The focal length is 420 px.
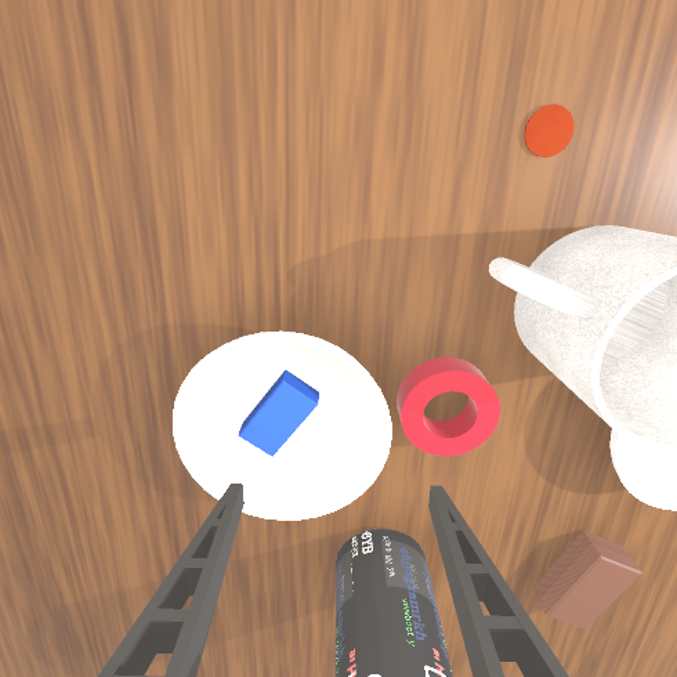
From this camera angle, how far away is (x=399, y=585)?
26.3 centimetres

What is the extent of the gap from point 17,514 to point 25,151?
0.252 meters

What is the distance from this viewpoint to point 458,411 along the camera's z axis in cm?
27.2

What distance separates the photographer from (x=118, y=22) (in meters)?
0.194

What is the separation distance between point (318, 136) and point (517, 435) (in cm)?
21.9

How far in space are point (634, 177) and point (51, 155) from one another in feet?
0.992

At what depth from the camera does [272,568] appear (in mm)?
323

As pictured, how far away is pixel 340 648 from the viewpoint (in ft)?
0.806

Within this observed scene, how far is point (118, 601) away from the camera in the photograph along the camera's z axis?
0.336 meters

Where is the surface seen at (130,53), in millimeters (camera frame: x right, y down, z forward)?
(-99, -137, 199)

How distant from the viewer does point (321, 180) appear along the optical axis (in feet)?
0.723

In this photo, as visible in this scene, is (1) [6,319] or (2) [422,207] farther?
(1) [6,319]

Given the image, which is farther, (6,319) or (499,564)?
(499,564)

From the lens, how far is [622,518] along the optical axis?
0.305m

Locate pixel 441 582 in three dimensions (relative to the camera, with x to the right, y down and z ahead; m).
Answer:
(0.079, 0.186, 0.328)

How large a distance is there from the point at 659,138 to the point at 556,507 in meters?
0.235

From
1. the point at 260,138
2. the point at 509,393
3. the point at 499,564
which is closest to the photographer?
the point at 260,138
